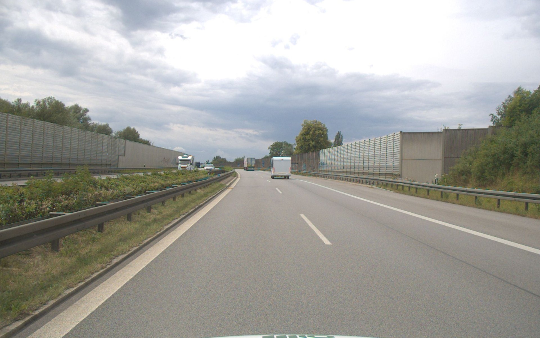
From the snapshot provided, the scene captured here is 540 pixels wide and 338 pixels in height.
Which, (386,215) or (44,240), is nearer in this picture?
(44,240)

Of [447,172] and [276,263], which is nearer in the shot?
[276,263]

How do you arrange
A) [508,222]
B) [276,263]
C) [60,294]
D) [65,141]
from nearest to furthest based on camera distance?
[60,294] < [276,263] < [508,222] < [65,141]

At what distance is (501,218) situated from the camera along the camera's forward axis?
47.7ft

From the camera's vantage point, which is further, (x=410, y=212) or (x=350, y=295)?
(x=410, y=212)

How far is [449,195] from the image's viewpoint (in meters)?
23.7

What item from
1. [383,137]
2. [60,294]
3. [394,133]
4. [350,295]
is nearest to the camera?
[60,294]

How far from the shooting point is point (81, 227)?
23.0 feet

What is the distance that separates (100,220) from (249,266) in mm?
2718

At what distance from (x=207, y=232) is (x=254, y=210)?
5.78 m

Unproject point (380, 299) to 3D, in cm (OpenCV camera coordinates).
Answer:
(128, 152, 545)

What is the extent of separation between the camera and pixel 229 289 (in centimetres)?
584

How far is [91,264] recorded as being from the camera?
6.47m

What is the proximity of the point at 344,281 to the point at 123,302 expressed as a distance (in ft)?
9.38

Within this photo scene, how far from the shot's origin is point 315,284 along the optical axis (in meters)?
6.05

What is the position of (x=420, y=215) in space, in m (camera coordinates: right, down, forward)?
(5.01, 1.60, 15.57)

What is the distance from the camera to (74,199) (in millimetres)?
7941

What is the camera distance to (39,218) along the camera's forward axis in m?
6.63

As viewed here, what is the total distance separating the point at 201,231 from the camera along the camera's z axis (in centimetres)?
1089

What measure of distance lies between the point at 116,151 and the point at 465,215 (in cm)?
5428

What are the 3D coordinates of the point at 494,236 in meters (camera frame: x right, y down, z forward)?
(5.16, 1.56, 10.64)

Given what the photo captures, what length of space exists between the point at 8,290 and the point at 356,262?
5082 millimetres

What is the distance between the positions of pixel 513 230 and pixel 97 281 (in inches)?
404
